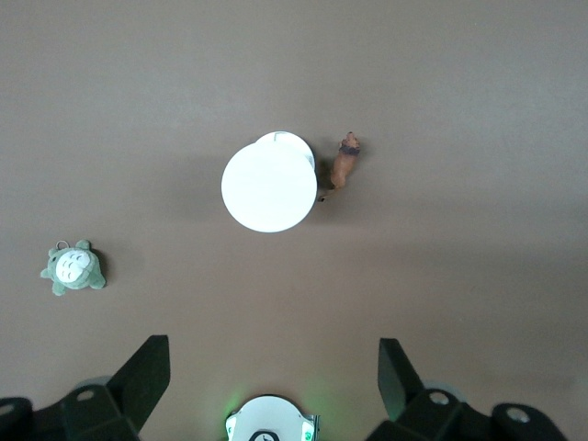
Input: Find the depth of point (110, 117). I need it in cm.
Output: Approx. 63.6 centimeters
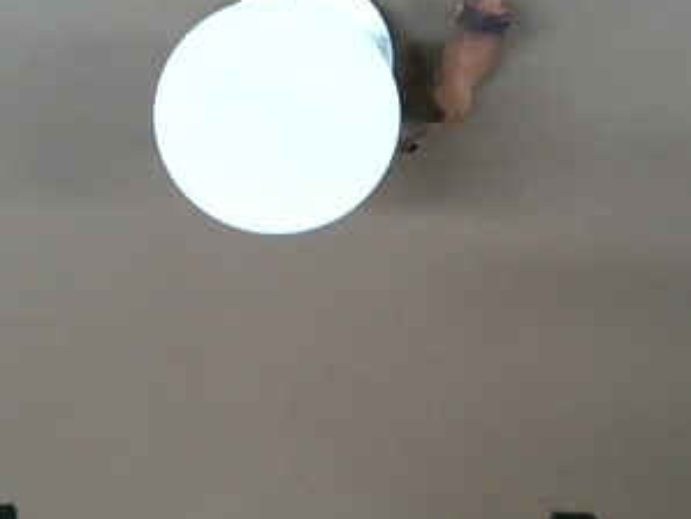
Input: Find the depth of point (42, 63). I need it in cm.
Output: Approx. 63.4 centimeters
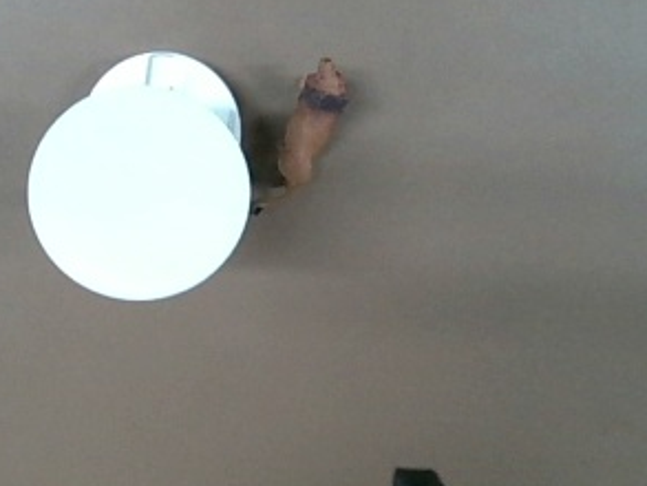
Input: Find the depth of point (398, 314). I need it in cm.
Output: Approx. 69.8 centimeters
